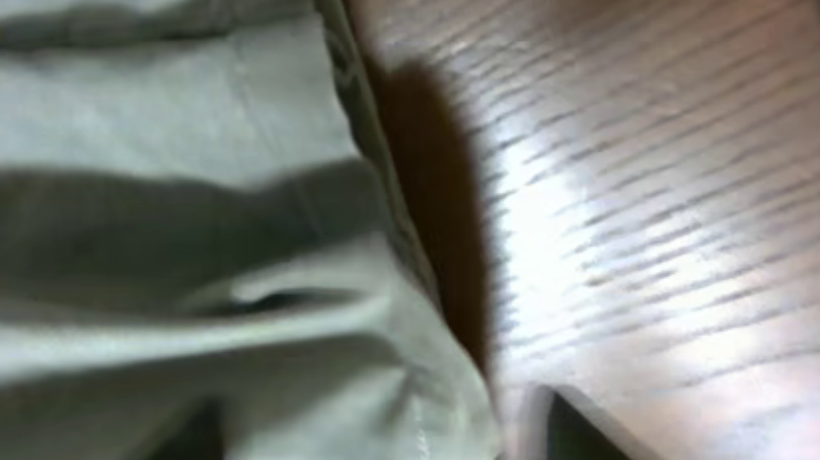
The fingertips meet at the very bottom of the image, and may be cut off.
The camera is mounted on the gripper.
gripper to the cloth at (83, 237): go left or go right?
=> left
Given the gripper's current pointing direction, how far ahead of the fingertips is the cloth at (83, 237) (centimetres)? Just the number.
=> 7.4
